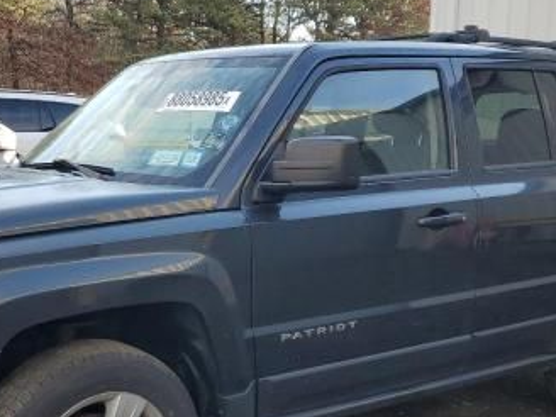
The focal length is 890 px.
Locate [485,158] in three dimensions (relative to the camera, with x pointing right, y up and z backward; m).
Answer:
(0.89, 0.21, -4.00)

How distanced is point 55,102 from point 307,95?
904cm

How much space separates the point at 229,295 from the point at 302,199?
1.63 ft

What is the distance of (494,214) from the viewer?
3.91 meters

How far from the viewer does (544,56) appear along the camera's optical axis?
14.7 feet

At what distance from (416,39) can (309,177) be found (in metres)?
1.47

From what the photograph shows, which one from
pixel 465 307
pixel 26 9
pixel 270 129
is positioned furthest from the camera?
pixel 26 9

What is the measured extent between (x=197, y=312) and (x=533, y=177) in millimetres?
1913

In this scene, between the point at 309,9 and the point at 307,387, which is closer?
the point at 307,387

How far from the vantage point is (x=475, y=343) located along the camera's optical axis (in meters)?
3.93

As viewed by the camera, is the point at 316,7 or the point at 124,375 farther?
the point at 316,7

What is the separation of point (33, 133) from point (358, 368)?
8.53 m

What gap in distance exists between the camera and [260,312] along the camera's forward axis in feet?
10.3

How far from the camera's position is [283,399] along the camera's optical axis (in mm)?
3252

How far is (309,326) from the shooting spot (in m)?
3.29

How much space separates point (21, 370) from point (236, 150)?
1.09 m

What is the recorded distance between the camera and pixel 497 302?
3.98 metres

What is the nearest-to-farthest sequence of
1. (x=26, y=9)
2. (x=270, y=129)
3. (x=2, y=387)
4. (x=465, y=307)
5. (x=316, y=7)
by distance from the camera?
(x=2, y=387) < (x=270, y=129) < (x=465, y=307) < (x=26, y=9) < (x=316, y=7)

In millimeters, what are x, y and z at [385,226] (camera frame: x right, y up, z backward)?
(410, -70, -3492)

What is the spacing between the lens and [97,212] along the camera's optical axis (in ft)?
9.19

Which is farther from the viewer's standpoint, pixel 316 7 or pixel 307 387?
pixel 316 7

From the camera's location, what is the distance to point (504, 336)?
406 cm

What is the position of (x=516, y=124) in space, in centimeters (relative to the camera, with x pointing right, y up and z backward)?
(108, 38, -424)
